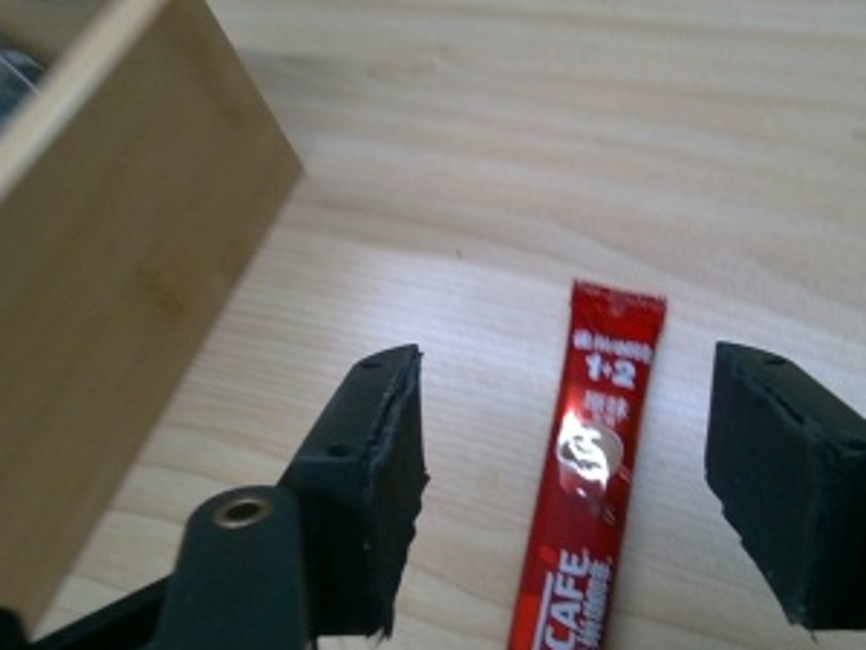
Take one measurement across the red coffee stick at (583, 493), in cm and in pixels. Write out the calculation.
Real size ≈ 2.1 cm
Edges: (541, 486), (626, 501)
Size in pixels = √((626 − 541)² + (501 − 486)²) = 86 px
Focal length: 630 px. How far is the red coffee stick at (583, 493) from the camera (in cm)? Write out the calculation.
Depth = focal length × real size ÷ size in pixels = 630 × 2.1 ÷ 86 = 15.4 cm
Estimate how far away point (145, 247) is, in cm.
16.9
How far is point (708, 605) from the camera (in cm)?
14.6
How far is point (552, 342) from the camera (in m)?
0.182
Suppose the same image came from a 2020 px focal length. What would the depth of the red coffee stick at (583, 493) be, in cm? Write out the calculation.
Depth = focal length × real size ÷ size in pixels = 2020 × 2.1 ÷ 86 = 49.3 cm
